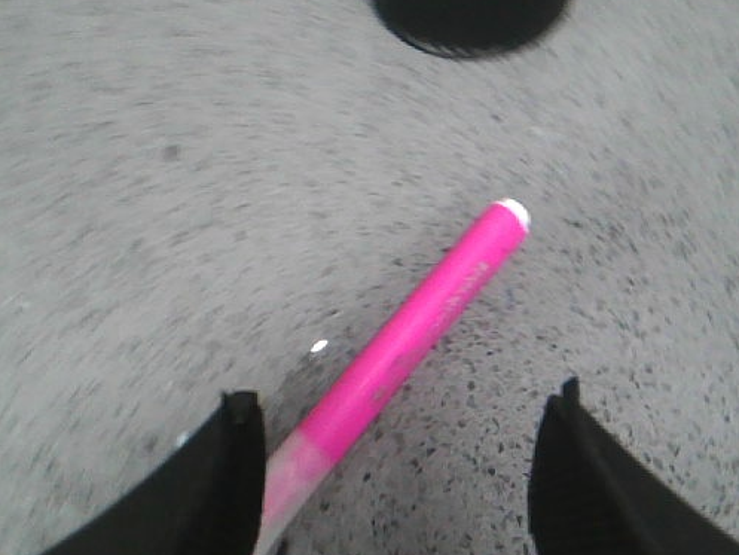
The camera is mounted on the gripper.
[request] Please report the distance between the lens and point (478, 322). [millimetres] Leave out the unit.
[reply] 232
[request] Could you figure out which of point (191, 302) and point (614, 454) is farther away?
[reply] point (191, 302)
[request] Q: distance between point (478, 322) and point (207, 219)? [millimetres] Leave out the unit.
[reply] 97
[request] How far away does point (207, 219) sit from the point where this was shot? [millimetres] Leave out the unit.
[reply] 251
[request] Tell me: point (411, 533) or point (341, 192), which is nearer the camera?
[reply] point (411, 533)
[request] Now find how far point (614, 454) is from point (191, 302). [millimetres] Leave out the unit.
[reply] 171
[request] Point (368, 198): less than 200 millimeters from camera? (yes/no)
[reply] No
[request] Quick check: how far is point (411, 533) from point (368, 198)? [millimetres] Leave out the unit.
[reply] 107
